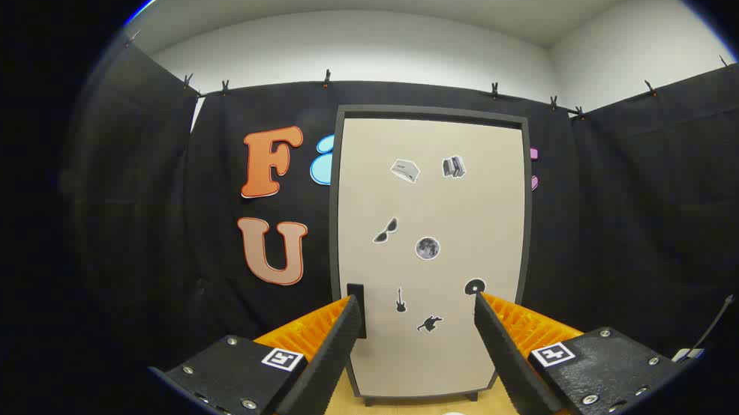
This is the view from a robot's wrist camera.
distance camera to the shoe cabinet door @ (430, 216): 0.40 m
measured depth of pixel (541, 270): 0.90 m
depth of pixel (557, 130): 0.92 m
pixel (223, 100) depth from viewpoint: 0.95 m
